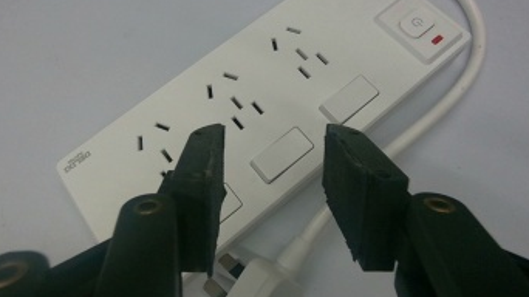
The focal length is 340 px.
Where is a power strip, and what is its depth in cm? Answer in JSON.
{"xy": [266, 85], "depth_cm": 17.4}
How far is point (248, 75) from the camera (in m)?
0.177
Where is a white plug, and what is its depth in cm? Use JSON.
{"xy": [248, 291], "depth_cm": 13.4}
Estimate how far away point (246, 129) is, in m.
0.166
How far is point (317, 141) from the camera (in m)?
0.161
